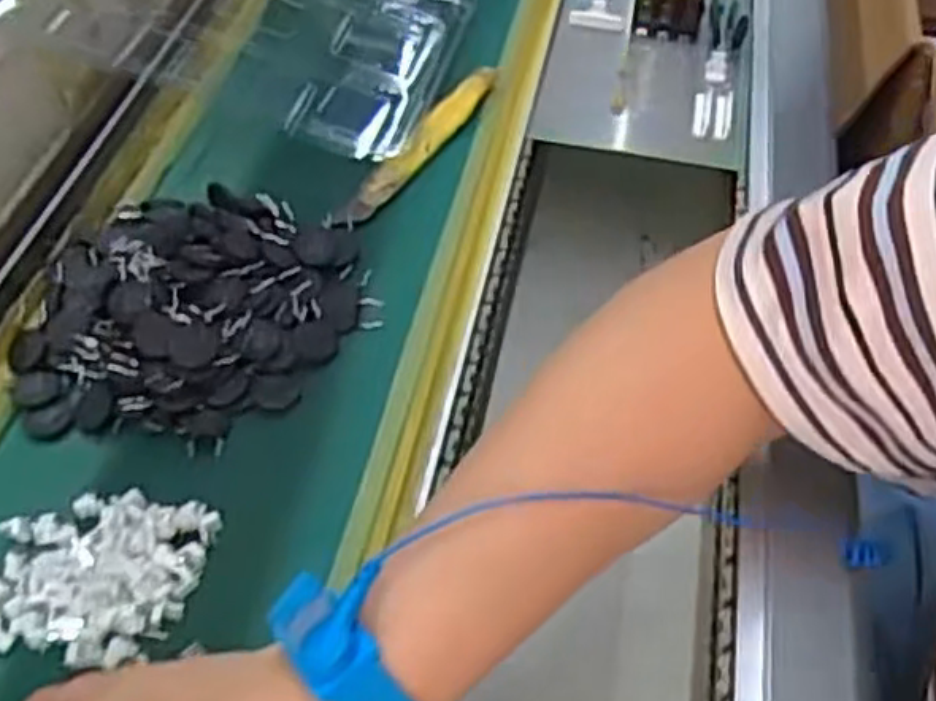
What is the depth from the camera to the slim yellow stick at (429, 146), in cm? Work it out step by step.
Opposite edges: (494, 69), (345, 222)
Physical span across the line of sight ≈ 11.5 cm
Span in the image = √((494 − 345)² + (222 − 69)²) = 214 px
Focal length ≈ 1000 px
Depth = focal length × physical span / span in the image = 1000 × 11.5 / 214 = 53.7 cm
